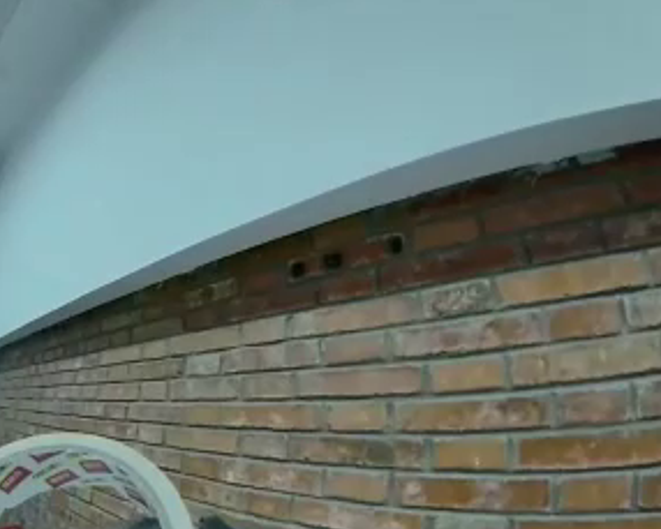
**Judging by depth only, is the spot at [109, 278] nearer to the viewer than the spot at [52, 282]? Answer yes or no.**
Yes.

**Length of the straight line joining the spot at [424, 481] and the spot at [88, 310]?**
~125.9 cm.

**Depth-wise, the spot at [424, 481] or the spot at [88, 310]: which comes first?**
The spot at [424, 481].

